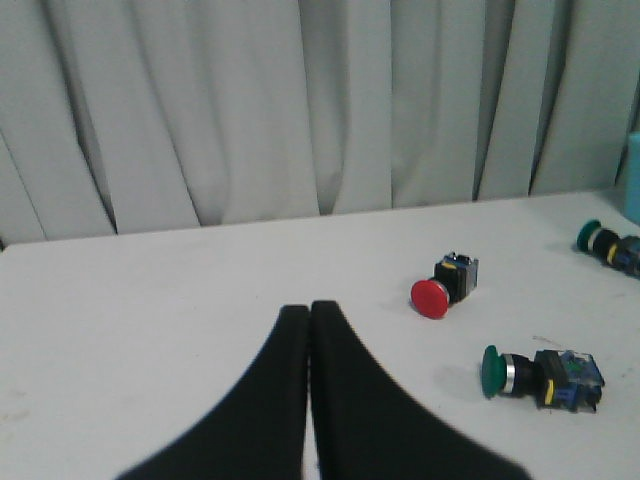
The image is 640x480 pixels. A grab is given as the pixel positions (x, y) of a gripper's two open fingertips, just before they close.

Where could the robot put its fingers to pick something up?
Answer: [[489, 416], [605, 407]]

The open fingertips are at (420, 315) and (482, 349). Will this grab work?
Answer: No

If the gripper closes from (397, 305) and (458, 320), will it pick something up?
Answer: Yes

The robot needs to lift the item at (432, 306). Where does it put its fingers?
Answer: [[388, 298], [473, 322]]

